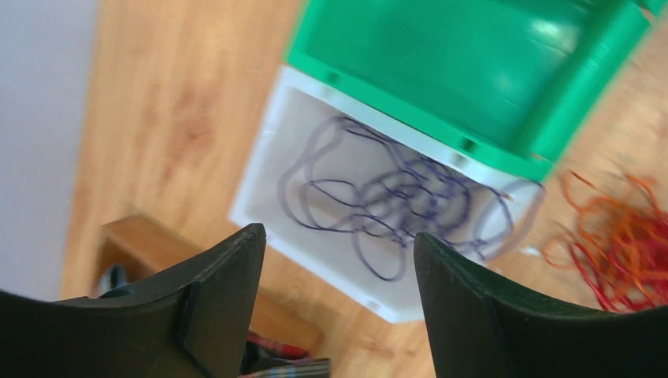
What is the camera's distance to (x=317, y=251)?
0.814ft

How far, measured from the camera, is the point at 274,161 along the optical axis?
0.252m

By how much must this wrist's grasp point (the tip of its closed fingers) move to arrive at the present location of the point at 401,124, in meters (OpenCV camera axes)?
(0.037, -0.059, 0.050)

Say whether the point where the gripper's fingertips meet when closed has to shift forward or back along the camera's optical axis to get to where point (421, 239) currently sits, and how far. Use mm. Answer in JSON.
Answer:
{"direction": "back", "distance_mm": 18}

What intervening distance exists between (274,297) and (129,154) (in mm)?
230

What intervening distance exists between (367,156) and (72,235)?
42.2 cm

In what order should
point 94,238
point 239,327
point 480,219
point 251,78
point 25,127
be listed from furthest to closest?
point 94,238 > point 25,127 > point 251,78 > point 480,219 > point 239,327

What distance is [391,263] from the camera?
10.75 inches

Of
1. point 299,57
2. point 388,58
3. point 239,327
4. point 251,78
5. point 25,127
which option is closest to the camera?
point 239,327

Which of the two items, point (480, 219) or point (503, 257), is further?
point (503, 257)

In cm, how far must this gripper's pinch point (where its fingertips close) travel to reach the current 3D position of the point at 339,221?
13.8

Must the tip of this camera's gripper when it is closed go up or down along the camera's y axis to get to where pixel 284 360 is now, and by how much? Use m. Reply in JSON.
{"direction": "down", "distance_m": 0.125}

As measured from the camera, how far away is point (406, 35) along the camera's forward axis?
0.844ft

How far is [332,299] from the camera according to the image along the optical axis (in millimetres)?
334

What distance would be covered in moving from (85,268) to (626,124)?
602 millimetres

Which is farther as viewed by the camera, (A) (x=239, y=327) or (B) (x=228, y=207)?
(B) (x=228, y=207)

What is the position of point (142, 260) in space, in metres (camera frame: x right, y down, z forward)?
(-0.200, 0.069, 0.341)

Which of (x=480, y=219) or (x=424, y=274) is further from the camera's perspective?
(x=480, y=219)

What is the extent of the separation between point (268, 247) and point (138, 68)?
0.759 feet

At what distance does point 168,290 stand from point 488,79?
0.247m

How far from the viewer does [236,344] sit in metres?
0.113

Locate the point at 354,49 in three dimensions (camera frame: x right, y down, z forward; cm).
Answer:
(1.2, -11.4, 26.9)

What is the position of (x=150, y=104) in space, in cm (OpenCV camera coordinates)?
(-20.1, -9.3, 35.7)

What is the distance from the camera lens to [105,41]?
35.8cm

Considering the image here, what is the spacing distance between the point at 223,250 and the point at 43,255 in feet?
1.593

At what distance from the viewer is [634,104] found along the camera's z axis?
0.222 m

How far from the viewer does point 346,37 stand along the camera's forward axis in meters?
0.250
